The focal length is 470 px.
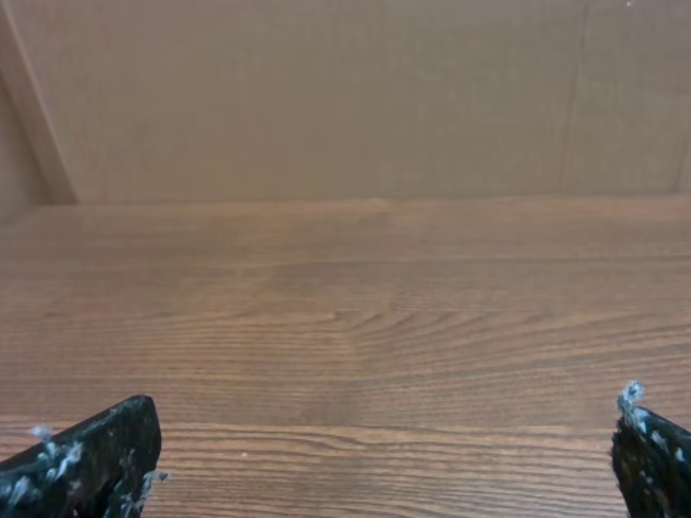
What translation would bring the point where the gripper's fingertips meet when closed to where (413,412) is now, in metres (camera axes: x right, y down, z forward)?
(0.036, 0.067, 0.209)

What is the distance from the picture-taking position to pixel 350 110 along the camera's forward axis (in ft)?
1.894

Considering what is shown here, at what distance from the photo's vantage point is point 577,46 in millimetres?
499

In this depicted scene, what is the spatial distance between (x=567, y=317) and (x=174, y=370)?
0.312 metres

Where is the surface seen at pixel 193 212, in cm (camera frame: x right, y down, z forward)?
(-19.7, -6.1, 63.5)

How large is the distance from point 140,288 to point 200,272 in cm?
5.8

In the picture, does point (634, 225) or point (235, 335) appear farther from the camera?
point (634, 225)

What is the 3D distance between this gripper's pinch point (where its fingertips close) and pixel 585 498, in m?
0.209

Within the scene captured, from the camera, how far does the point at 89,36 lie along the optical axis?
0.589 metres

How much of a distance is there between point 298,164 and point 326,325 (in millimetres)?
294

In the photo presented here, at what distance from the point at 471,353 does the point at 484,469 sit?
9.8 centimetres

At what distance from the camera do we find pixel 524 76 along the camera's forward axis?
523 millimetres

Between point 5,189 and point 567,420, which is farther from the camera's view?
point 5,189

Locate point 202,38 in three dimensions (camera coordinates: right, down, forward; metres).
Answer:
(-0.167, -0.259, 0.566)

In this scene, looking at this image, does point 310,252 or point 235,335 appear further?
point 310,252

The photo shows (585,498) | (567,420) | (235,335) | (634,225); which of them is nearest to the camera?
(585,498)

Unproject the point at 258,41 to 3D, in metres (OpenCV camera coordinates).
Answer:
(-0.100, -0.255, 0.557)

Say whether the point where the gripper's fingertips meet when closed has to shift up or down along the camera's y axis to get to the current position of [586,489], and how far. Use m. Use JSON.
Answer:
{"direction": "down", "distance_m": 0.092}

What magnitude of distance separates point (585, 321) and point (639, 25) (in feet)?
1.164

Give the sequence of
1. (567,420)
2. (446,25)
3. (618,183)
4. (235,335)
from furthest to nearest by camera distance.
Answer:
(618,183) → (446,25) → (235,335) → (567,420)

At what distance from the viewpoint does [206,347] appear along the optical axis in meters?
0.390

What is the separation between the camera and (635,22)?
47.7 cm

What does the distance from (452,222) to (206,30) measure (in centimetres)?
36.3

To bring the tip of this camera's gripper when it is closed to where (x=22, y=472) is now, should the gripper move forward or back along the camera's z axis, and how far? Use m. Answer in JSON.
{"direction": "back", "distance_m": 0.028}

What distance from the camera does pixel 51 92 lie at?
634 mm

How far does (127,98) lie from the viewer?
62.0 cm

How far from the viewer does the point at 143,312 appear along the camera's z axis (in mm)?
445
